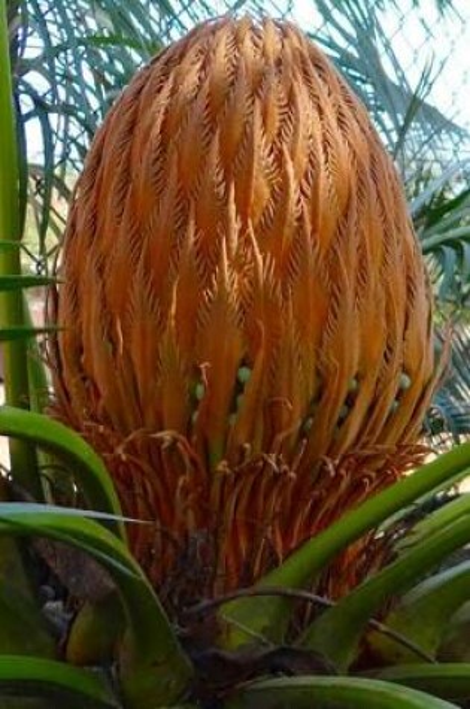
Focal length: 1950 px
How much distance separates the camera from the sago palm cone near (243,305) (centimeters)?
145.6 centimeters
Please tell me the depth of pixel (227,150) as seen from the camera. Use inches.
58.8 inches
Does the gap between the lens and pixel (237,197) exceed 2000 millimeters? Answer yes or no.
No
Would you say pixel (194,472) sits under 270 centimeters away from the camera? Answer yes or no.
Yes
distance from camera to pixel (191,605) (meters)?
1.501 meters
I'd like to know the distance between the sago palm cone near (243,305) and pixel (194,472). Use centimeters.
13.5 centimeters
